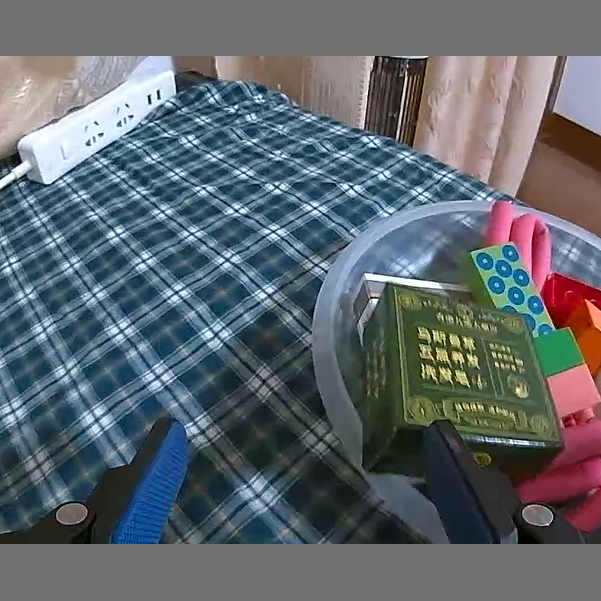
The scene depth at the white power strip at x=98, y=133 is 0.370 m.
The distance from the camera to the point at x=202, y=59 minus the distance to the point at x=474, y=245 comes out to 0.244 m.
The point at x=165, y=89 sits 0.423 m from the camera.
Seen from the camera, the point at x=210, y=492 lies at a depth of 0.172 m.
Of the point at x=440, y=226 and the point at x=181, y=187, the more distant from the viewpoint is the point at x=181, y=187.
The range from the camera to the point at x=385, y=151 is 0.365 m.
